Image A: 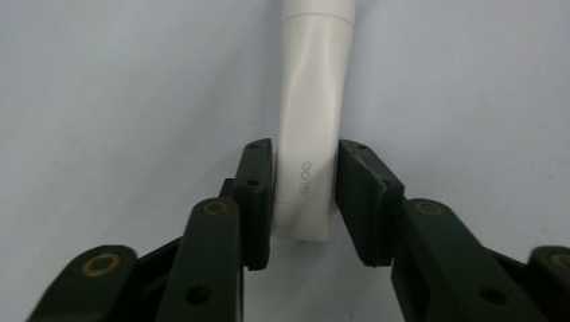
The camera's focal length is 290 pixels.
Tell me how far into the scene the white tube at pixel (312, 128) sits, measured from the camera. about 93 mm
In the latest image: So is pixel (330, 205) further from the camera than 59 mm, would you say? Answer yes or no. yes
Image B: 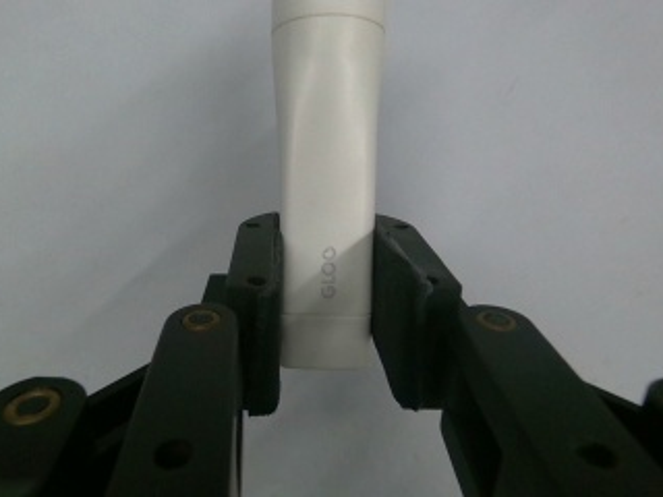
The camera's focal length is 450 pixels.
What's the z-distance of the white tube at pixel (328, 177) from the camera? about 93 mm
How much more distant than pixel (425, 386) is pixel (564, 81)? about 65 mm
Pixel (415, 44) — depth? about 143 mm
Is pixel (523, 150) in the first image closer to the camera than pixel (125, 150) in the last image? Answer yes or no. yes
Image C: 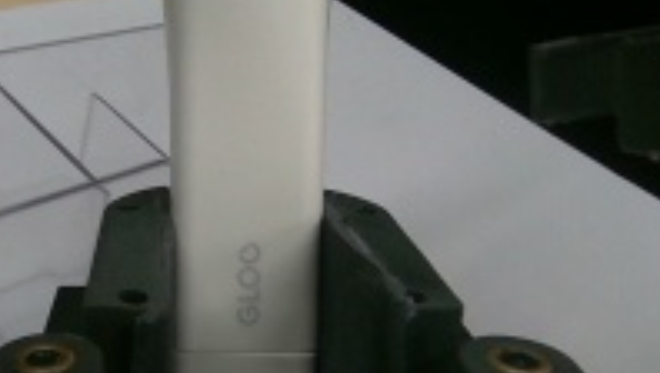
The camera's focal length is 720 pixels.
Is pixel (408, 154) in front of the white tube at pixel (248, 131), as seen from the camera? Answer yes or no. no
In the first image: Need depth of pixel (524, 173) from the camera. about 108 mm
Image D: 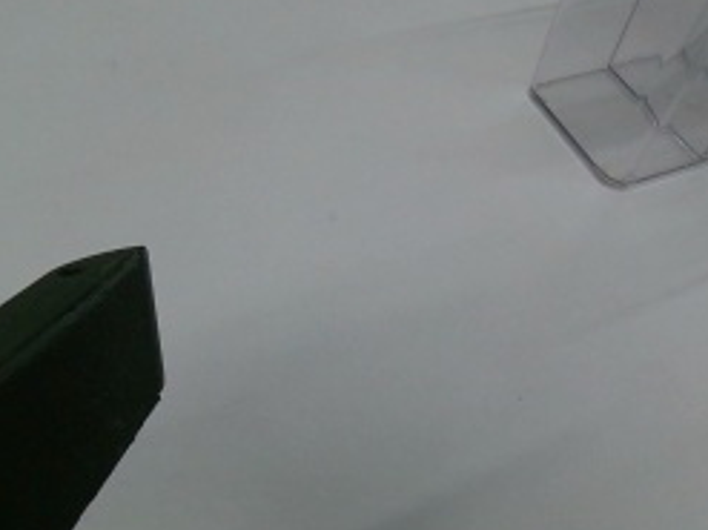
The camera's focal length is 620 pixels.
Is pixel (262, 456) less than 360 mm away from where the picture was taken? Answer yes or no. yes
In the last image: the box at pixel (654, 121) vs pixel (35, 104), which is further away pixel (35, 104)
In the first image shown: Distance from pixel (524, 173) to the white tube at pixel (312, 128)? about 84 mm
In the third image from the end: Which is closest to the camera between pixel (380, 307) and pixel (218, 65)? pixel (380, 307)
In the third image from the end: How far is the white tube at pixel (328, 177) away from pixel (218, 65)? about 69 mm
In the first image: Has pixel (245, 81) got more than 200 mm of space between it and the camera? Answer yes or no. no
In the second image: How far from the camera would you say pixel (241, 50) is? about 137 mm
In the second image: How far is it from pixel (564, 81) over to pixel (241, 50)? about 102 mm
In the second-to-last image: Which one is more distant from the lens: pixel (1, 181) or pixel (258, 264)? pixel (1, 181)
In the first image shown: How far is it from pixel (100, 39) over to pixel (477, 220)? about 165 mm
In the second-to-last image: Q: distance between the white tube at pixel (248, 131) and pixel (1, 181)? about 144 mm
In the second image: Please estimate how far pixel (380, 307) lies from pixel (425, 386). about 20 mm
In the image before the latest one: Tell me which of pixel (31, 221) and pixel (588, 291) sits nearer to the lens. pixel (31, 221)
